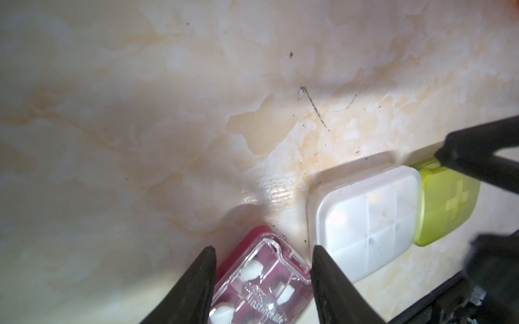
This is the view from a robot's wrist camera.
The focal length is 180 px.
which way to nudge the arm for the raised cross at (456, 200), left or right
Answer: Pretty sure it's right.
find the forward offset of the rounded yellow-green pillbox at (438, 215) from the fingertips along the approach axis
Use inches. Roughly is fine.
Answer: About 2in, forward only.
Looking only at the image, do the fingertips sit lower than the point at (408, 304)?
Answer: Nope.
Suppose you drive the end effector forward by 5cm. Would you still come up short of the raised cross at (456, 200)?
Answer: Yep
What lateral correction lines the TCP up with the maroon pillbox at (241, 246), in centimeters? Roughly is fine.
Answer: That's 1cm left.
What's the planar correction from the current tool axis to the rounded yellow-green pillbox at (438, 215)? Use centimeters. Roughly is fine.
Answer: It's 16cm right and 3cm down in the gripper's frame.
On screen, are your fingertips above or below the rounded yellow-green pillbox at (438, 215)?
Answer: The fingertips appear below the rounded yellow-green pillbox at (438, 215) in the image.
